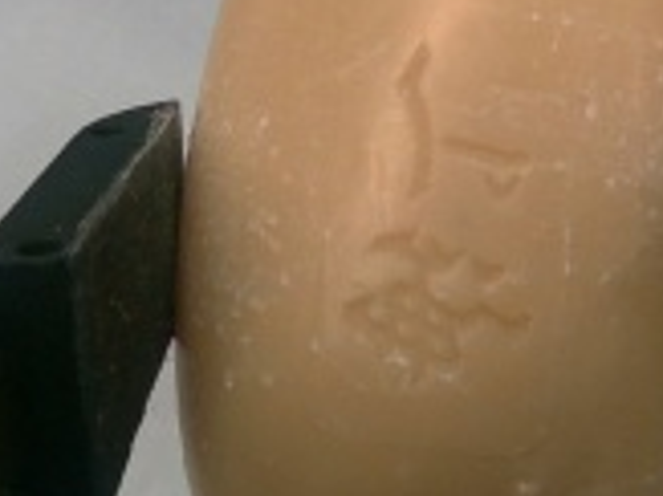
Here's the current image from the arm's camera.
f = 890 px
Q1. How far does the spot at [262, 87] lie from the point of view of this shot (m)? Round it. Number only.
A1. 0.09

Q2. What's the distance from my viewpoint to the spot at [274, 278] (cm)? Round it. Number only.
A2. 8

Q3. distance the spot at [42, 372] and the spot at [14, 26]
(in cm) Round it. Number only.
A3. 16

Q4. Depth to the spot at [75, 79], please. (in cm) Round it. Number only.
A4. 21

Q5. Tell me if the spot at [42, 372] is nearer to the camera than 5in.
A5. Yes

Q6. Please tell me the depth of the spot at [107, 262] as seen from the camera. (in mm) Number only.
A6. 81

